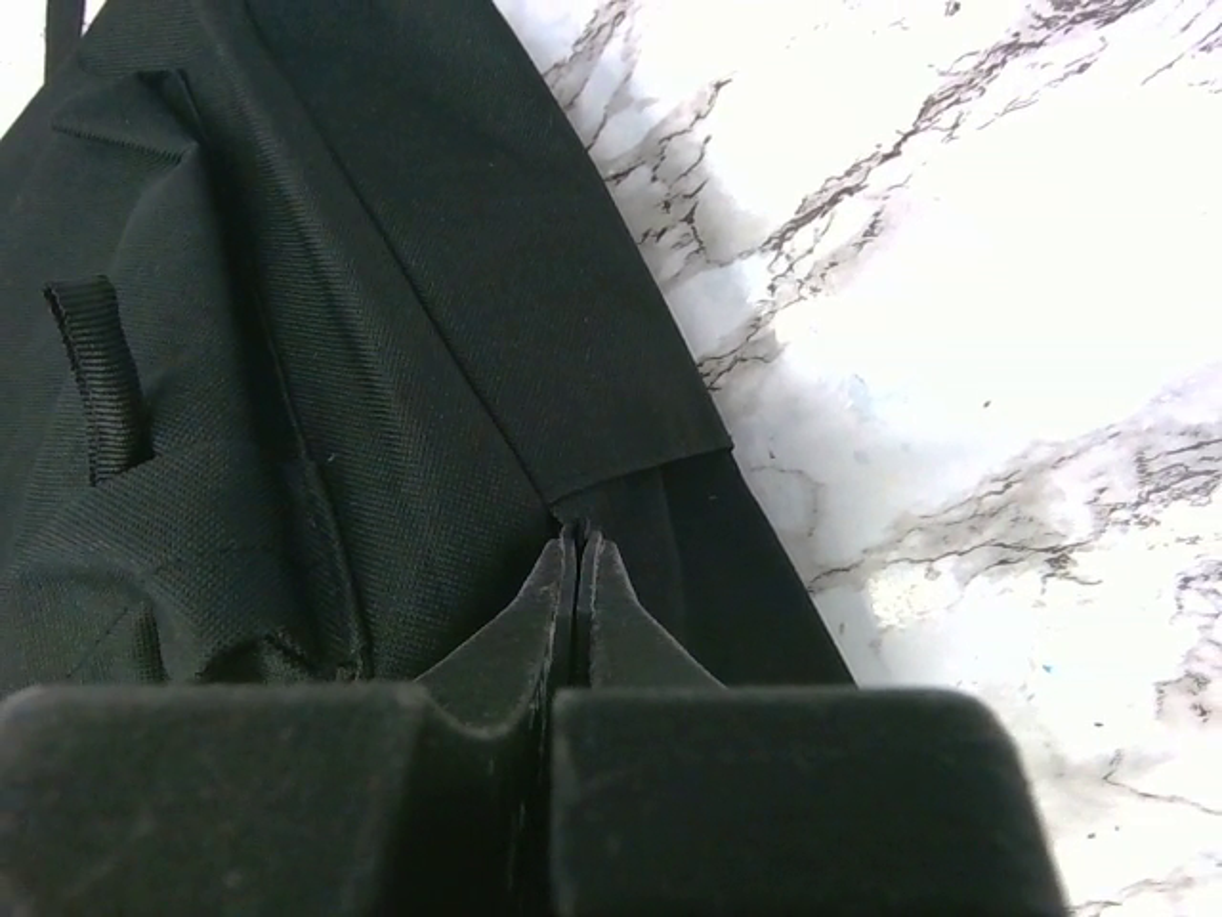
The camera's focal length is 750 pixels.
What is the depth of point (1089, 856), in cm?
22.2
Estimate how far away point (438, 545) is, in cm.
15.2
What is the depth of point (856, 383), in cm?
22.6
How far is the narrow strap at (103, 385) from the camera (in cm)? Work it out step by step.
True size ≈ 4.0 cm
Opposite edges: (78, 281), (124, 470)
Size in pixels = sqrt((124 - 78)^2 + (470 - 281)^2) = 195 px
Distance from the camera = focal length * true size / size in pixels = 750 * 4.0 / 195 = 15.4 cm
